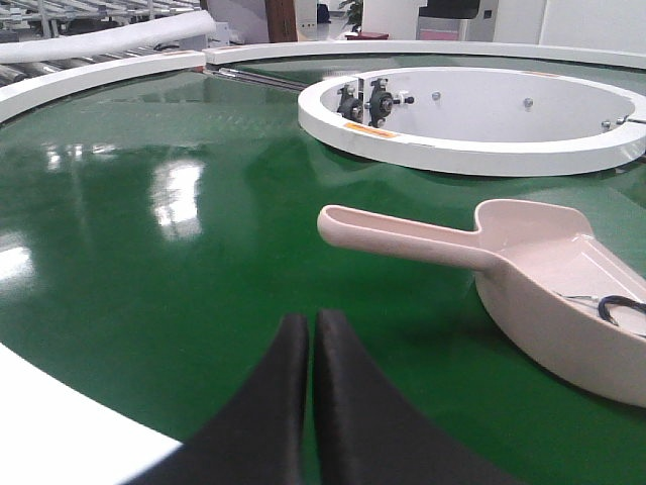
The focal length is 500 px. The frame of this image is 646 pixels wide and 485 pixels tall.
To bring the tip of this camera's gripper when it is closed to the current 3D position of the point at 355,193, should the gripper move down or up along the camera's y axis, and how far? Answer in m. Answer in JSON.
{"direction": "up", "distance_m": 0.065}

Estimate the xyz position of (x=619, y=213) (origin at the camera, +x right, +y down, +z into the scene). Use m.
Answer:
(0.334, -0.010, 0.539)

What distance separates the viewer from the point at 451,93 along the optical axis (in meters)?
1.141

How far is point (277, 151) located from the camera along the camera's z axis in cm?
72.3

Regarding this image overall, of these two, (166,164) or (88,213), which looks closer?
(88,213)

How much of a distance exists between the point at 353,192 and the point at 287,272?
190 millimetres

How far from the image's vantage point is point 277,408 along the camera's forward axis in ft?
0.248

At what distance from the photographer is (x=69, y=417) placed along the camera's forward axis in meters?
0.291

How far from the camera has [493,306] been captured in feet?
1.176

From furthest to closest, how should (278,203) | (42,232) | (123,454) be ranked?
1. (278,203)
2. (42,232)
3. (123,454)

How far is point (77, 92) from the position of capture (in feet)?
3.465

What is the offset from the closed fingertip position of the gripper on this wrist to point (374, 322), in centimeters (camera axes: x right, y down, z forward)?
(4.9, 4.4, 25.0)

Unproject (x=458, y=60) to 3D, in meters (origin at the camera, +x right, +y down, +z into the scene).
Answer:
(0.458, -0.495, 1.521)

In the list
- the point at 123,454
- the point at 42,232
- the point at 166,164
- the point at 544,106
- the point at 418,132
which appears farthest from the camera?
the point at 418,132

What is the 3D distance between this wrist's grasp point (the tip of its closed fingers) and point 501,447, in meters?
0.207

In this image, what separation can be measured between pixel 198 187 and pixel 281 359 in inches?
20.86

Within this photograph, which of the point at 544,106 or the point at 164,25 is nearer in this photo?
the point at 544,106

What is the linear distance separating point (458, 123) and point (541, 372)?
35.92 inches

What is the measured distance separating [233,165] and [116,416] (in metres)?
0.424

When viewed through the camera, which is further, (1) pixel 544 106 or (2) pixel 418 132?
(2) pixel 418 132

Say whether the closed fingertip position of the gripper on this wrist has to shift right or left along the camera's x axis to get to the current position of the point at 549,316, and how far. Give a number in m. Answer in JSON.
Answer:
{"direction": "right", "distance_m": 0.146}

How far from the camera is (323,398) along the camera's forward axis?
96 millimetres

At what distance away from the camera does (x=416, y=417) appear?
0.074m

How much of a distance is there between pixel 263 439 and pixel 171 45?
189.9cm

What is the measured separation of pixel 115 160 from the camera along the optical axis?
684 millimetres

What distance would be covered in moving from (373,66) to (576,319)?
49.94 inches

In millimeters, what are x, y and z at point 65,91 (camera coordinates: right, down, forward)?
(-485, -264, 1010)
